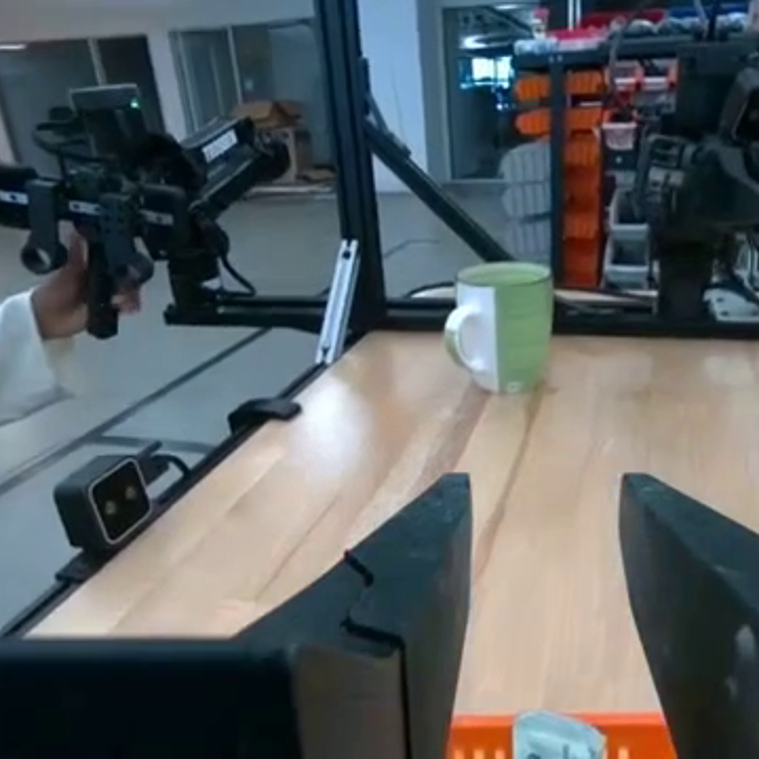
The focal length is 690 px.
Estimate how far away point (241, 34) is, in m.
4.94
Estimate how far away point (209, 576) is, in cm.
39.9
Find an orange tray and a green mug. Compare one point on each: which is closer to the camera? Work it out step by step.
Orange tray: pixel (635, 730), depth ~ 22.8 cm
Green mug: pixel (500, 325), depth ~ 58.0 cm
Compare the depths: 22.8 < 58.0
Closer to the camera: orange tray
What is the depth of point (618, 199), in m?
2.50
